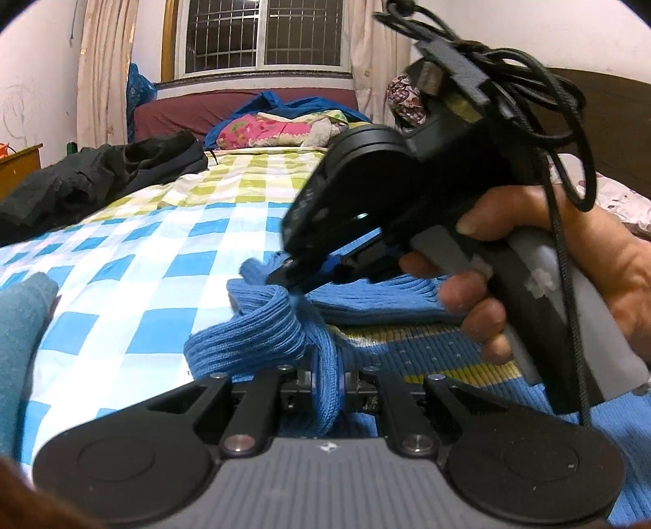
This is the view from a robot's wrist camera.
Of point [393, 290] and point [246, 185], the one sitting further away is point [246, 185].
A straight line from point [256, 33] to point [393, 290] would be 2464mm long.
Point [428, 350] sits 213mm from the camera.
Looking at point [212, 318] and point [256, 33], what sits nearer the lens is point [212, 318].
